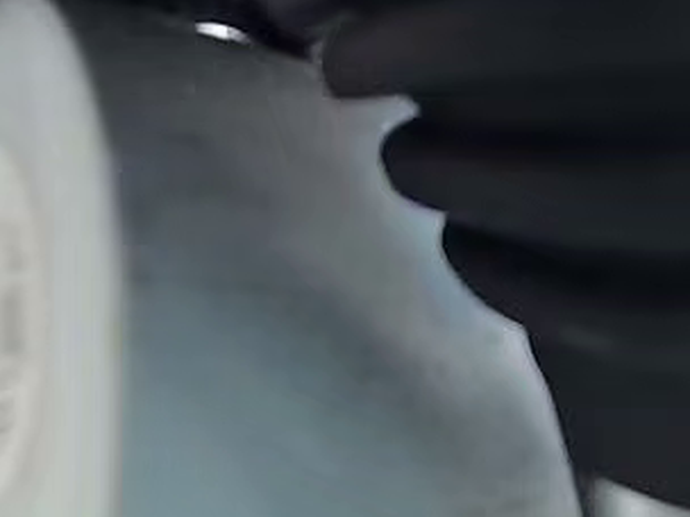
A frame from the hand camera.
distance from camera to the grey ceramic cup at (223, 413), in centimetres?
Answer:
From where the picture was taken, the grey ceramic cup at (223, 413) is about 6.9 centimeters away.
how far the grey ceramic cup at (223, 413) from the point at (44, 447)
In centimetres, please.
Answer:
The 3D distance between the grey ceramic cup at (223, 413) and the point at (44, 447) comes to 1.9 centimeters.
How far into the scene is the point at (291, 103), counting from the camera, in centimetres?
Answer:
The point at (291, 103) appears at a camera distance of 8.1 centimeters.
